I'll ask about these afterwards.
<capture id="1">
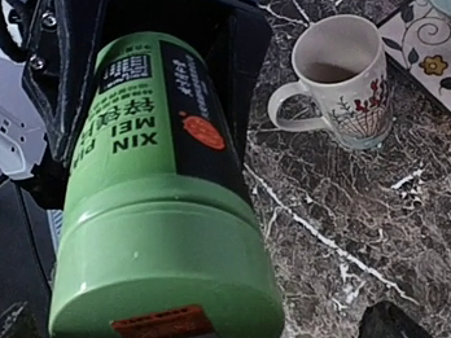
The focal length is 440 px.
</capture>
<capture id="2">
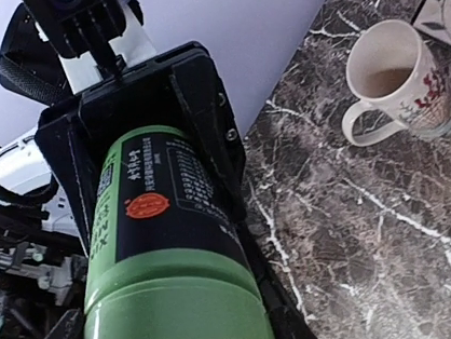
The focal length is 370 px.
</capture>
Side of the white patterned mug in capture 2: right.
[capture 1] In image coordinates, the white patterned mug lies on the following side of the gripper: right.
